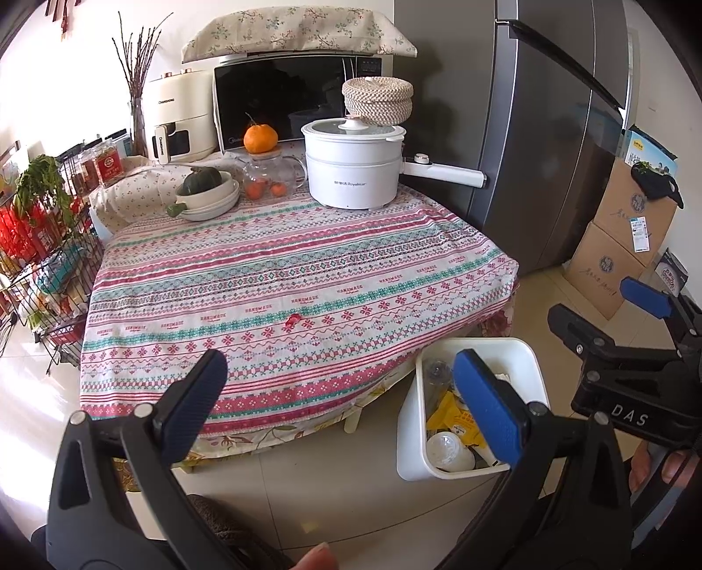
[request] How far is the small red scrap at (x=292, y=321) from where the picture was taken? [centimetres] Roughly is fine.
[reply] 36
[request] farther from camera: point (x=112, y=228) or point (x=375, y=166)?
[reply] point (x=112, y=228)
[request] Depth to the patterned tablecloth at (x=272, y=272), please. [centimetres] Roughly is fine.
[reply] 44
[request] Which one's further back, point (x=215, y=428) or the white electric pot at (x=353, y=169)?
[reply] white electric pot at (x=353, y=169)
